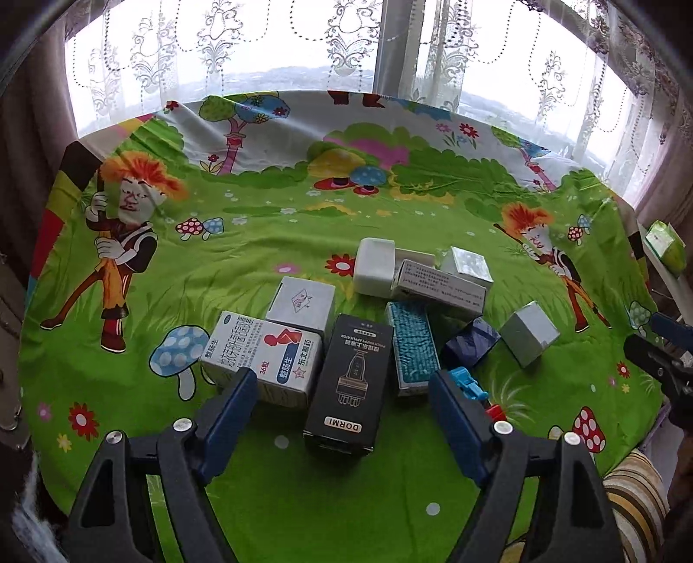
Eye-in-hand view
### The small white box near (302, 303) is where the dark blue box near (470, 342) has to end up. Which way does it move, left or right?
Left

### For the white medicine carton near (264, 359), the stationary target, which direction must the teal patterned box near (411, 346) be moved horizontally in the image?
Left

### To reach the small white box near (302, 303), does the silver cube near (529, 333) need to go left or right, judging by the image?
Left

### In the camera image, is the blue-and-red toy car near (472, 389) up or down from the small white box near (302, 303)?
Down

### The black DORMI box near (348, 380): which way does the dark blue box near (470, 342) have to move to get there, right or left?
Left

